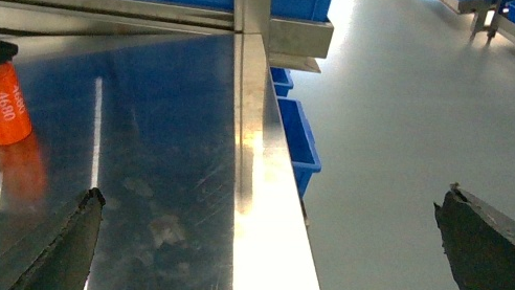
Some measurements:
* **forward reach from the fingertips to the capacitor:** 31 centimeters.
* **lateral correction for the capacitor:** Left.
